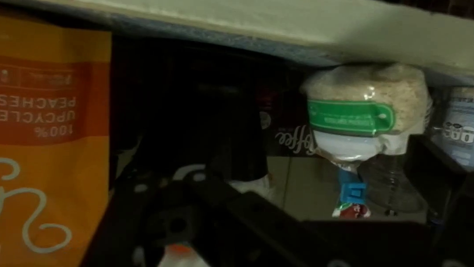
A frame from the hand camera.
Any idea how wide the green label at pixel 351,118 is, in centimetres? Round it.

About 2 centimetres.

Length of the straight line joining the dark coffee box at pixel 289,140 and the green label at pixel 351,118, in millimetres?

My estimate is 133 millimetres.

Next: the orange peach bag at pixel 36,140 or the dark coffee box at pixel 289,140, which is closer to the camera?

Pretty sure it's the orange peach bag.

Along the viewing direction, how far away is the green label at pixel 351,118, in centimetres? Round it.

Estimated at 18 centimetres.

